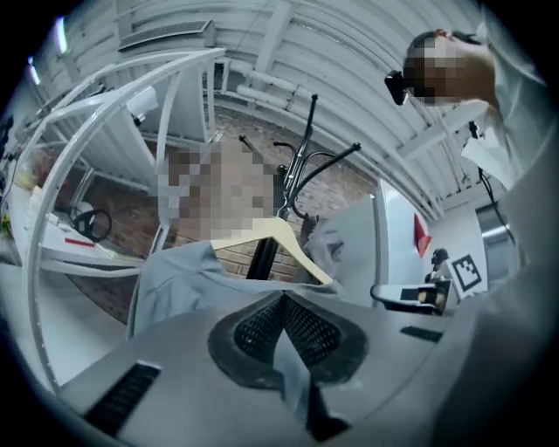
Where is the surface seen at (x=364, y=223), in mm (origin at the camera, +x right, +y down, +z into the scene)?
(306, -3, 434)

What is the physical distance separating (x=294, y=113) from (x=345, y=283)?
4.523 ft

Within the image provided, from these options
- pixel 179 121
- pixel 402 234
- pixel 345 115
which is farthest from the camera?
pixel 345 115

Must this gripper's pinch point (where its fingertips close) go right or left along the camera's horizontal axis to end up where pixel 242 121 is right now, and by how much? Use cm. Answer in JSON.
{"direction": "left", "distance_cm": 38.4}

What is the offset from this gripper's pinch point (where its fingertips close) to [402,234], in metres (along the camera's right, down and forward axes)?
(0.400, -0.018, 0.240)

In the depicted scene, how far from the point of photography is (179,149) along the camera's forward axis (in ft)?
2.661

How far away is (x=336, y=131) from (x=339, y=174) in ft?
1.447

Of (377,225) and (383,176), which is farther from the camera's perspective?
(383,176)

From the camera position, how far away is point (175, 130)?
68.6 centimetres

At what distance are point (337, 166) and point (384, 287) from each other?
144.3 cm

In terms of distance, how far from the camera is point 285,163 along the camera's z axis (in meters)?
1.071

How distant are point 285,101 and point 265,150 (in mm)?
507

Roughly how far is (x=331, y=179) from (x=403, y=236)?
100.7cm

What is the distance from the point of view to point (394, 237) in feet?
1.079

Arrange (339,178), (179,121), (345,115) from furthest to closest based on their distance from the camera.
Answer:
(339,178), (345,115), (179,121)

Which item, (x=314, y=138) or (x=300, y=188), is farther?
(x=314, y=138)

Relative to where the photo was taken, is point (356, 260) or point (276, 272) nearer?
point (356, 260)

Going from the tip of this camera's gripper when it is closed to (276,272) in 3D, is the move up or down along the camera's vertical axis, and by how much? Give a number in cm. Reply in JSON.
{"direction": "down", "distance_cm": 26.0}

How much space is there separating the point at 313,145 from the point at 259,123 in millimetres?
599

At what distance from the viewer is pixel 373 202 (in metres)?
0.417

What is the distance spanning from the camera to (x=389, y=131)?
1.144 m

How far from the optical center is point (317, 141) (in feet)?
4.309

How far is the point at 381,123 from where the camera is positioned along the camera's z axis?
1.110m

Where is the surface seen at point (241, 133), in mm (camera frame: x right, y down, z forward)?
(-356, -824, 1029)

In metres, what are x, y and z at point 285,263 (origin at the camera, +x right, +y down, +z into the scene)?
(0.028, 0.260, 0.846)

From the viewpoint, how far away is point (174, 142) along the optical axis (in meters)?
0.775

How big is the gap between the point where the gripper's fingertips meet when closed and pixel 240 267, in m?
0.739
